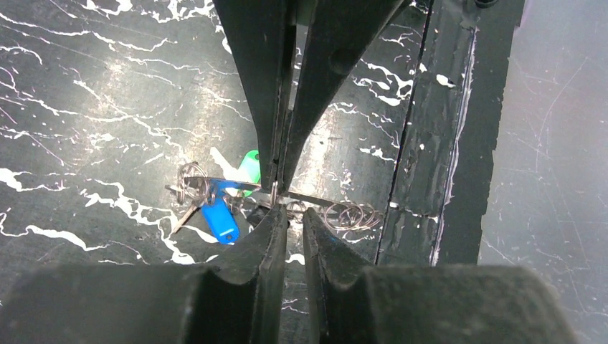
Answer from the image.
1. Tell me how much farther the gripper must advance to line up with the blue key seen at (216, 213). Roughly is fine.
7 cm
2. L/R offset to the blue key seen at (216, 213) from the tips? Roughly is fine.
7 cm left
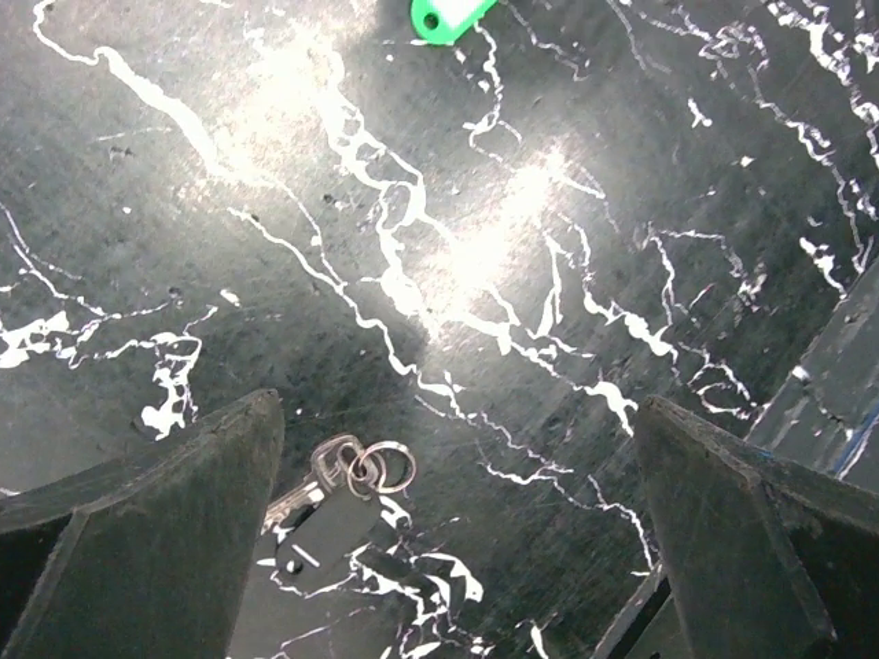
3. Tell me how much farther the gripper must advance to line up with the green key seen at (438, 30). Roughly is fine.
15 cm
